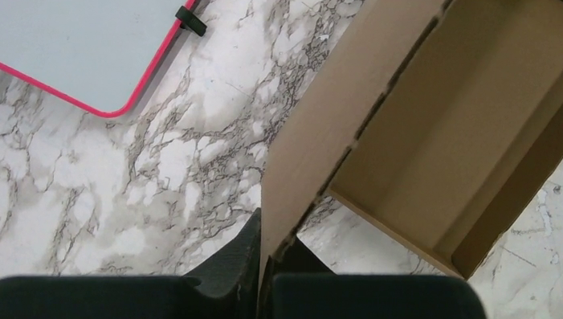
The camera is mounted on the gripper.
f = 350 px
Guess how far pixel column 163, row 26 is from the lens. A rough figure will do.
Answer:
approx. 14 in
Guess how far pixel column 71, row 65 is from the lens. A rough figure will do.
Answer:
approx. 13 in
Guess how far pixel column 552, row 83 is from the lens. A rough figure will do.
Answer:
approx. 12 in
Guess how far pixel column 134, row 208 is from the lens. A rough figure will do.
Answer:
approx. 15 in
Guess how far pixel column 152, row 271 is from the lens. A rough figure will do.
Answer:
approx. 15 in
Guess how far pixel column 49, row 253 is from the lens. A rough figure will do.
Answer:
approx. 16 in
